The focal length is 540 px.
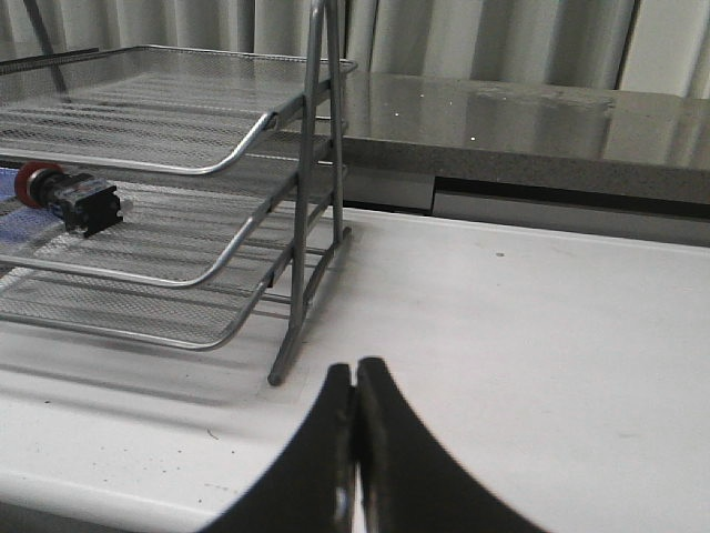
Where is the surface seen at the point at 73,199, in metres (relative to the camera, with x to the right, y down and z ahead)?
(-0.186, -0.036, 0.369)

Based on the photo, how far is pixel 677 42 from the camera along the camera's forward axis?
111.2cm

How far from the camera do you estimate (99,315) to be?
0.448 m

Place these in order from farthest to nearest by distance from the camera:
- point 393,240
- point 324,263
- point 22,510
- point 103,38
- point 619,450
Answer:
point 103,38 → point 393,240 → point 324,263 → point 619,450 → point 22,510

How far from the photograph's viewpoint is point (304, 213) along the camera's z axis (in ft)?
1.364

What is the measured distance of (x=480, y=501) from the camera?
0.064 metres

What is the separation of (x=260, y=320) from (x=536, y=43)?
3.351 ft

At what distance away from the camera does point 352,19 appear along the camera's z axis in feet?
4.123

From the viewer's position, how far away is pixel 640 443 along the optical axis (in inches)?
14.30

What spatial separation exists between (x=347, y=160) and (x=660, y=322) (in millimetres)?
384

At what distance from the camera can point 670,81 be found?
114.5 centimetres

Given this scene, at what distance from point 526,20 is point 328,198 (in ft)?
2.923

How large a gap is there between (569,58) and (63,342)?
117.1 cm

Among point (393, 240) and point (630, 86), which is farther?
point (630, 86)

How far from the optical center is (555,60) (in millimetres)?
1206

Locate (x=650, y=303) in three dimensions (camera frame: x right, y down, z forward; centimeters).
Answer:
(28.7, 4.8, 52.8)

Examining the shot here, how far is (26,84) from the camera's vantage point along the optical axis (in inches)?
18.93

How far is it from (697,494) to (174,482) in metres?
0.309

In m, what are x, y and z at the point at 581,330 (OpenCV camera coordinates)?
(0.202, 0.067, 0.483)

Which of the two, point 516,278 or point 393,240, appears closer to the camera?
point 516,278

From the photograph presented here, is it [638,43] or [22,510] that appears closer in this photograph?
[22,510]

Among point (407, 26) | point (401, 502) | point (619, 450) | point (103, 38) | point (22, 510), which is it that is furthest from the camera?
point (103, 38)

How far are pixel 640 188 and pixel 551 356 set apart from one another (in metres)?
0.287
